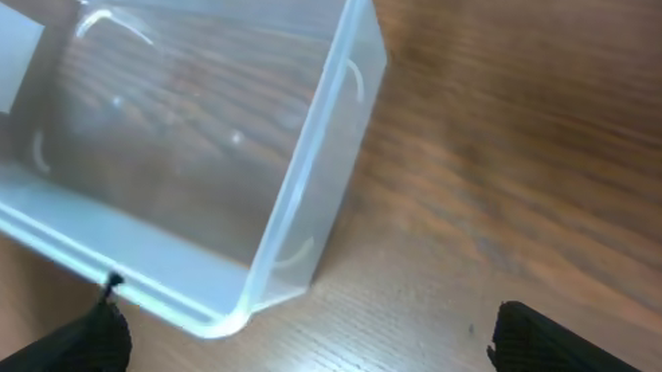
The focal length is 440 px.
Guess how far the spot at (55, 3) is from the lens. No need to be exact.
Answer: The range from the camera to the spot at (55, 3) is 0.34 meters.
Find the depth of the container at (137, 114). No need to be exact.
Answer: The container at (137, 114) lies at roughly 0.33 meters from the camera.
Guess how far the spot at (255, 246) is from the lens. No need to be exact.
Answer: The spot at (255, 246) sits 0.28 meters from the camera.
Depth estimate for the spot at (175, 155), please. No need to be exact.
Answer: The spot at (175, 155) sits 0.31 meters from the camera.
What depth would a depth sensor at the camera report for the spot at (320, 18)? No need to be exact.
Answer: From where the picture was taken, the spot at (320, 18) is about 0.29 meters away.
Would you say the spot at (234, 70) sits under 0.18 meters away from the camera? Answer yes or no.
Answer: No
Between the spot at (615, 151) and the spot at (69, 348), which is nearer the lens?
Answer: Between the spot at (69, 348) and the spot at (615, 151), the one more in the foreground is the spot at (69, 348).
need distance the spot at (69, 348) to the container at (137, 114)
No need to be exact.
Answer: Taking depth into account, the spot at (69, 348) and the container at (137, 114) are 0.29 meters apart.
